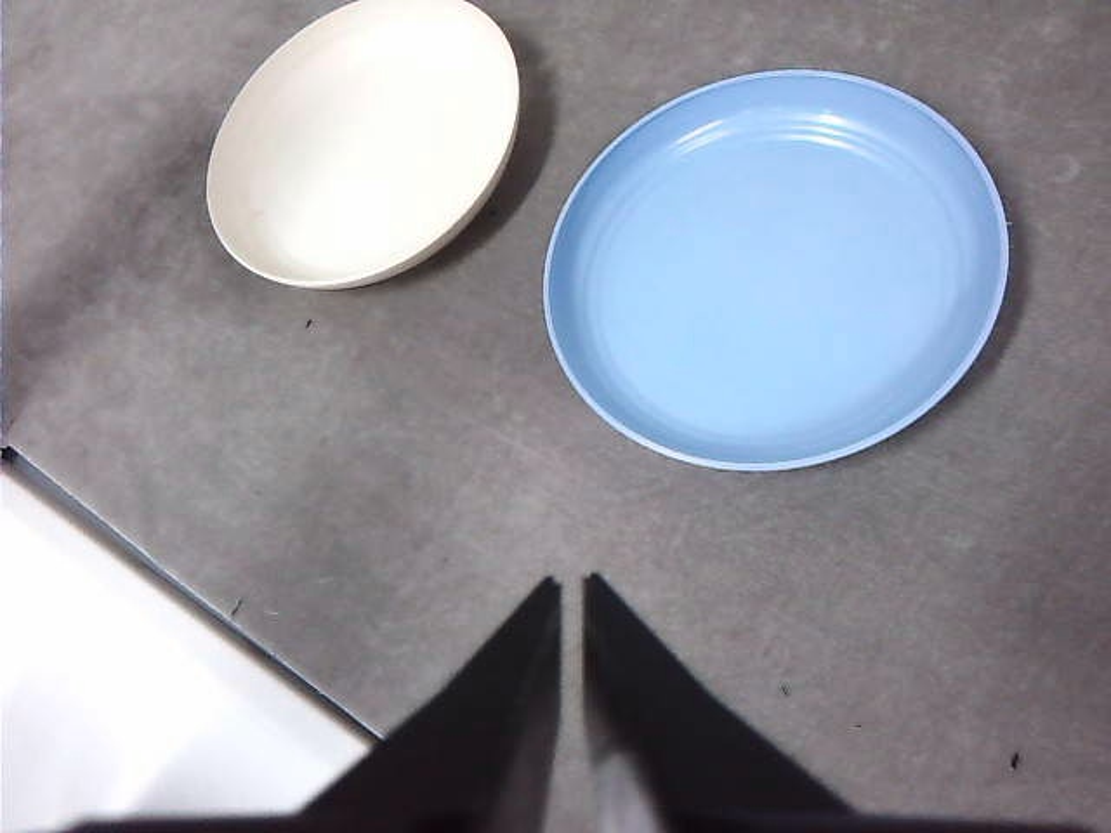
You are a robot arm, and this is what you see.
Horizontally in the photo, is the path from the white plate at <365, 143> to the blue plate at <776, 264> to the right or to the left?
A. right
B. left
A
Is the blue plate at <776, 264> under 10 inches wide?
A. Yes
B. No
A
